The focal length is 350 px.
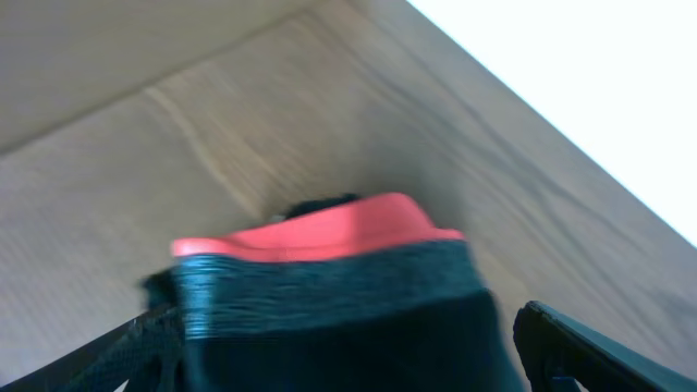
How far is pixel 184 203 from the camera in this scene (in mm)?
296

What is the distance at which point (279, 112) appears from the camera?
1.164 feet

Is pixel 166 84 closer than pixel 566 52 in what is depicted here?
Yes

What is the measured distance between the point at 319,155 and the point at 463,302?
0.618ft

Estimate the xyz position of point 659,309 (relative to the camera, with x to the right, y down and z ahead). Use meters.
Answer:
(0.319, 0.117, 0.362)

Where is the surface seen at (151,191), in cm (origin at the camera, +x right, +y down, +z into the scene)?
(-16.6, -0.5, 29.3)

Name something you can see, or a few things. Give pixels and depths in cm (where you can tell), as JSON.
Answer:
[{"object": "red cloth", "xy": [328, 231]}, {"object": "black garment", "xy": [339, 328], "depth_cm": 22.8}]

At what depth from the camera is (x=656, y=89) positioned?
0.348 meters

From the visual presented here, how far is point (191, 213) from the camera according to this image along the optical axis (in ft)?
0.962

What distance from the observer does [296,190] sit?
0.325 meters

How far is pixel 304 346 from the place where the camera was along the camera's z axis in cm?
22.2

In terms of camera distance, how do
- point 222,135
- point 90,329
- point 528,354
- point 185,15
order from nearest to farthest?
point 528,354, point 90,329, point 222,135, point 185,15

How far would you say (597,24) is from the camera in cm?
35.1

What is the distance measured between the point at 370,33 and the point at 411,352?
1.209 feet

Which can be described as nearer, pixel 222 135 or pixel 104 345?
pixel 104 345

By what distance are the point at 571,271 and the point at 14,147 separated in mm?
515

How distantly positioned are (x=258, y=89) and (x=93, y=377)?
1.095 ft

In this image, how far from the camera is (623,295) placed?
35.9 centimetres
